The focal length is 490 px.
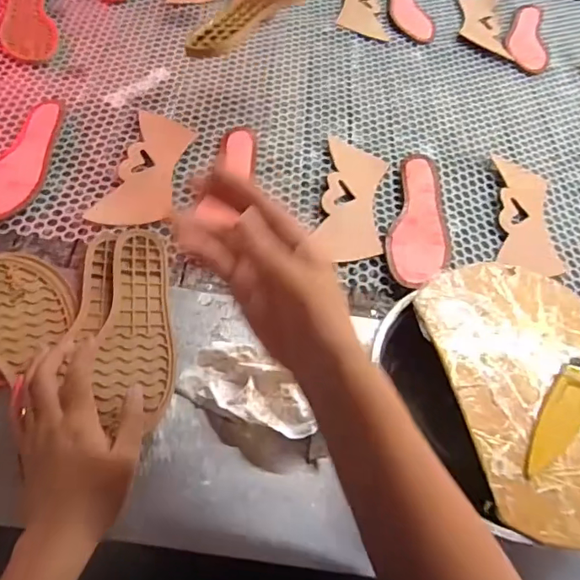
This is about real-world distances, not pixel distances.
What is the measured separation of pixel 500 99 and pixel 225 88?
456 mm

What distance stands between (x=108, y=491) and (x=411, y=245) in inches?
17.09

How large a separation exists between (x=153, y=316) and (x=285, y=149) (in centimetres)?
32.8

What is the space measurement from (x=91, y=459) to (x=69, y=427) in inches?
1.08

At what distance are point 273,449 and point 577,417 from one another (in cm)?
26.0

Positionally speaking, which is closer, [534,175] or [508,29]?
[534,175]

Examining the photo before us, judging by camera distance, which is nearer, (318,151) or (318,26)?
(318,151)

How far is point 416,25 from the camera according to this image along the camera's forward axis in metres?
0.88

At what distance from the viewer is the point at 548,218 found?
718mm

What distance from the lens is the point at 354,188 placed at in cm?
65.9

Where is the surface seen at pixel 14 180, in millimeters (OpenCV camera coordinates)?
(-333, -132, 553)

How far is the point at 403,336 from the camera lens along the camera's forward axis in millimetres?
507

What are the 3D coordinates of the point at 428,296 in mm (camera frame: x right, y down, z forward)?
(131, 4, 496)

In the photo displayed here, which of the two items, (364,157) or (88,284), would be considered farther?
(364,157)

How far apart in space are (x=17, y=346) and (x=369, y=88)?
2.086 ft

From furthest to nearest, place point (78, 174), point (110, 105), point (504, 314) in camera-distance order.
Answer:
point (110, 105), point (78, 174), point (504, 314)

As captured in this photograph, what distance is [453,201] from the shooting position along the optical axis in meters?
0.70

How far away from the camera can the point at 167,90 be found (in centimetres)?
69.6

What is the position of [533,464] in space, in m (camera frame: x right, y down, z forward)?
(0.192, 0.137, 0.437)

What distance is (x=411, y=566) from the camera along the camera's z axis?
335 mm

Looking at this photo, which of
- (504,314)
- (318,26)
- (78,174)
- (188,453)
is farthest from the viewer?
(318,26)

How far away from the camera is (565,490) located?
0.43 meters

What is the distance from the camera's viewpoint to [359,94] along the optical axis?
768 mm
